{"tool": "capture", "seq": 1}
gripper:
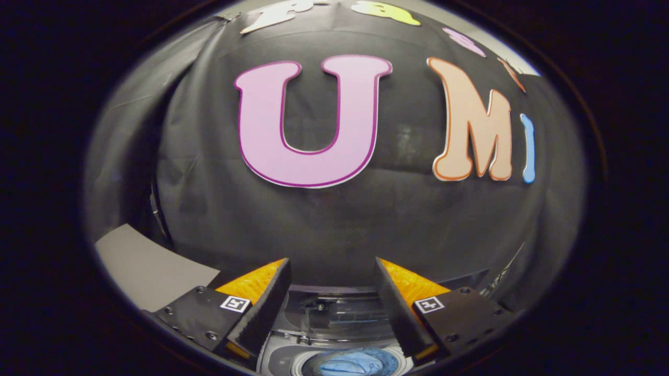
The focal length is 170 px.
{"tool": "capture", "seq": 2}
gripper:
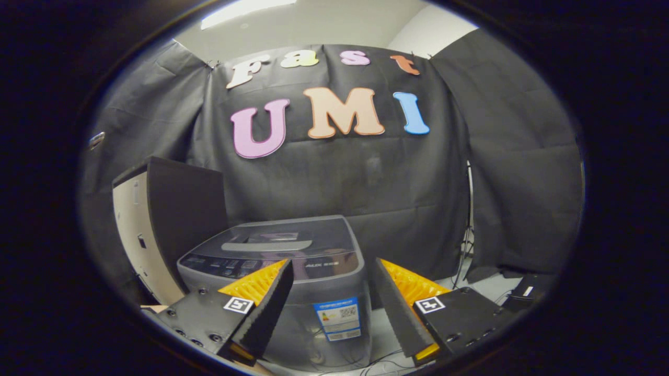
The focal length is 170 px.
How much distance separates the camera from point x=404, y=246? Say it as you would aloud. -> sixty-five centimetres
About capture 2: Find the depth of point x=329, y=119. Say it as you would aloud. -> fifty-nine centimetres
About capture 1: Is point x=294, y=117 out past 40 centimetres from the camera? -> no
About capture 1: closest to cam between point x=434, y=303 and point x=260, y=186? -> point x=434, y=303
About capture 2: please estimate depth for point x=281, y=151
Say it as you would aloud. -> fifty-eight centimetres
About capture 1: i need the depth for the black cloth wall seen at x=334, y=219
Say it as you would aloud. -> thirty-four centimetres
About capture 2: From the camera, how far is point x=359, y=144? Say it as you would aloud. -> sixty-one centimetres
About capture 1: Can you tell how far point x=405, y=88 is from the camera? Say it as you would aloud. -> twenty-four centimetres
